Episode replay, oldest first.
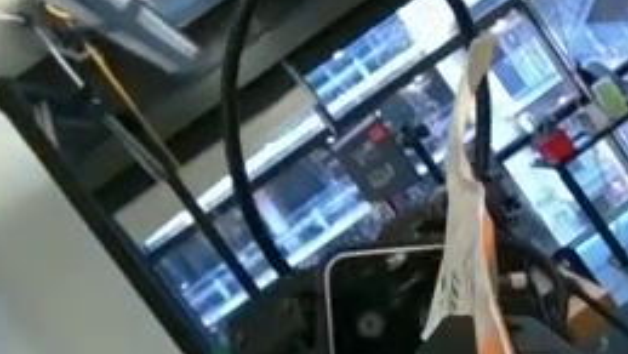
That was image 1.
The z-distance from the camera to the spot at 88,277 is 4.5 metres.
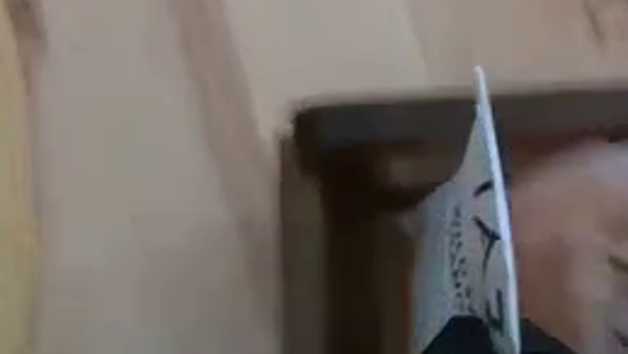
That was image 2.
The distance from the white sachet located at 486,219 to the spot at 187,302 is 0.1 metres.
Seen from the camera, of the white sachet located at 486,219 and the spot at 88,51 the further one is the spot at 88,51.
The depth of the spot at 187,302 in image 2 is 0.2 metres.
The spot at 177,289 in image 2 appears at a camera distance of 0.2 metres.
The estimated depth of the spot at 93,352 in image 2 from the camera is 0.2 metres.
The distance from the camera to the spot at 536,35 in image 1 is 4.5 metres.
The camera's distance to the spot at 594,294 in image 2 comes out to 0.1 metres.
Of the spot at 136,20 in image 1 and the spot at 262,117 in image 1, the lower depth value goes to the spot at 136,20 in image 1.
